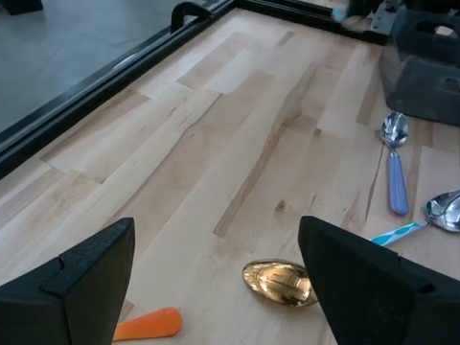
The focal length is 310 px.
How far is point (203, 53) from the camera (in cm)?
54.9
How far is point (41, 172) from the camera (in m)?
0.352
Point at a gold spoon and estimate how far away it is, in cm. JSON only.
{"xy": [275, 277], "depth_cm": 27.2}
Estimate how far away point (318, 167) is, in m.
0.375
